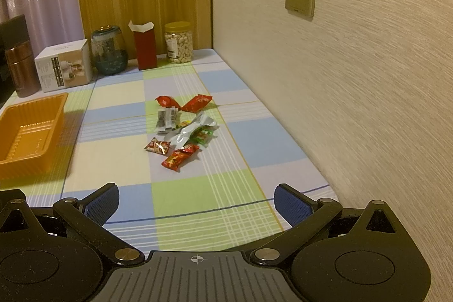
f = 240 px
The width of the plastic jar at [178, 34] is 9.1 cm.
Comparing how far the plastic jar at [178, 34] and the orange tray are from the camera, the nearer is the orange tray.
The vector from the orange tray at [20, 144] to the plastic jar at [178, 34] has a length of 60.4 cm.
